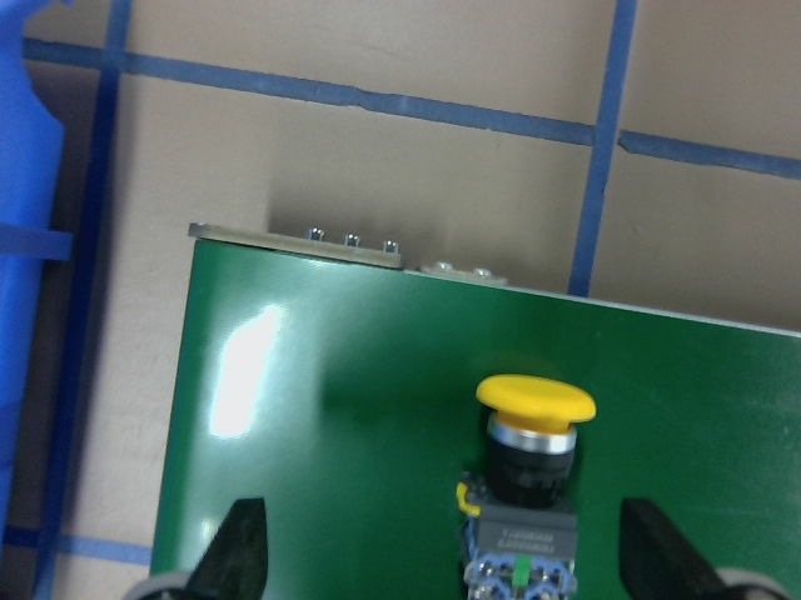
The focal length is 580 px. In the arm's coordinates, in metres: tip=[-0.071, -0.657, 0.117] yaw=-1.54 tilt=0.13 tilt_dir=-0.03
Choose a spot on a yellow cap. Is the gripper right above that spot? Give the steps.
Yellow cap: at (530, 403)
Where the gripper would land: (437, 457)
Error right in the picture: about 0.034 m
Error up in the picture: about 0.021 m
Picture right, in the arm's axes = (cos(yaw), sin(yaw)) = (cos(-1.54), sin(-1.54)) = (0.031, -1.000)
Picture up, in the arm's axes = (-sin(yaw), cos(yaw)) = (1.000, 0.031)
Move = error right * picture right + error up * picture up = 0.034 * (0.031, -1.000) + 0.021 * (1.000, 0.031) = (0.022, -0.033) m
New position = tip + move = (-0.071, -0.657) + (0.022, -0.033) = (-0.049, -0.690) m
Distance to move = sqrt(0.022^2 + (-0.033)^2) = 0.040 m
Lined up (within 0.02 m)? 0.040 >= 0.02, so no
